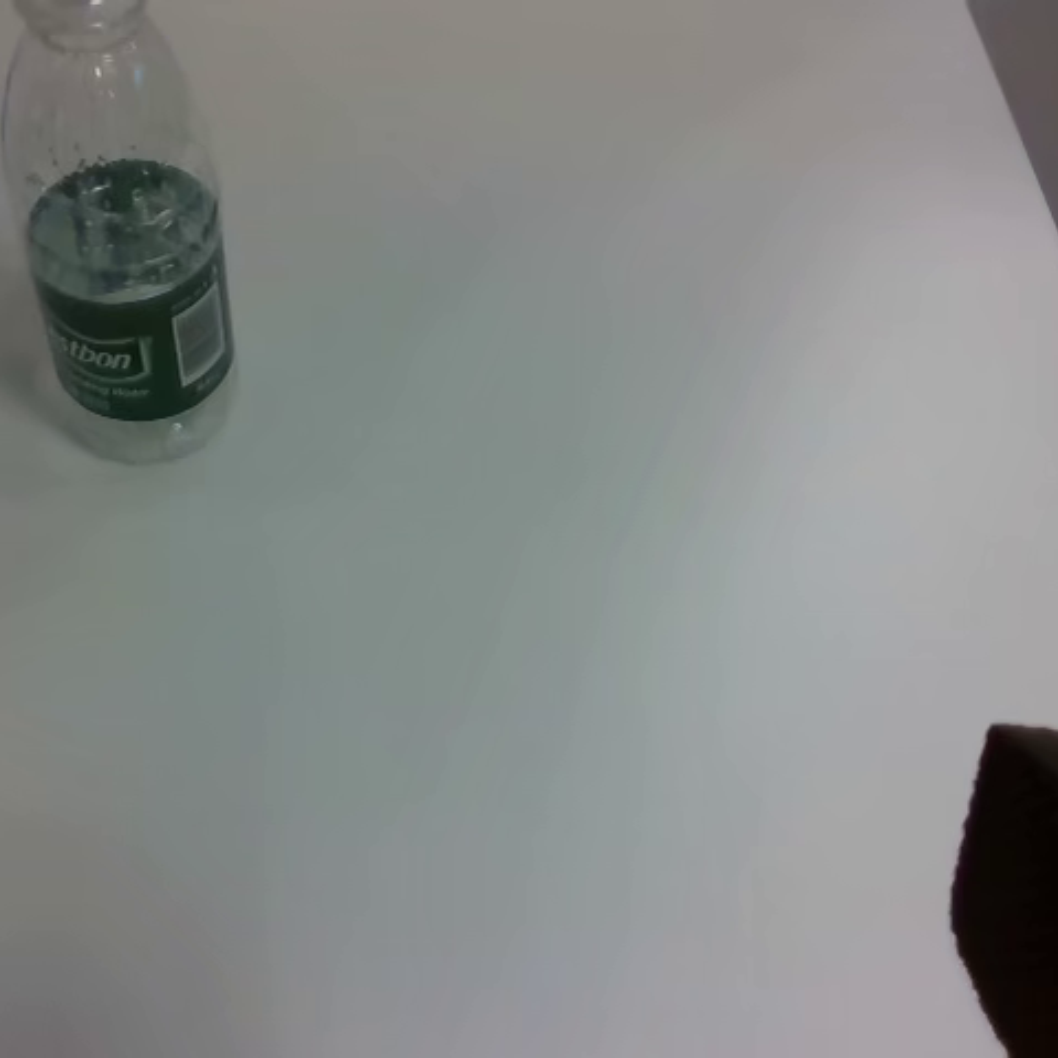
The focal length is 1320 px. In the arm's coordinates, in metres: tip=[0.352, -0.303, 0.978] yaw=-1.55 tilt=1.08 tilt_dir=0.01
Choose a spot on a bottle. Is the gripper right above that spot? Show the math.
Bottle: at (113, 188)
Where the gripper would land: below the image
Error right in the image ≈ -0.072 m
Error up in the image ≈ 0.251 m
Image right, in the arm's axes = (cos(yaw), sin(yaw)) = (cos(-1.55), sin(-1.55)) = (0.021, -1.000)
Image up, in the arm's axes = (-sin(yaw), cos(yaw)) = (1.000, 0.021)
Move = error right × image right + error up × image up = -0.072 × (0.021, -1.000) + 0.251 × (1.000, 0.021) = (0.249, 0.077) m
New position = tip + move = (0.352, -0.303) + (0.249, 0.077) = (0.601, -0.226) m
Length of the move = √(0.249² + 0.077²) = 0.261 m
Lined up (within 0.02 m)? 0.261 ≥ 0.02, so no
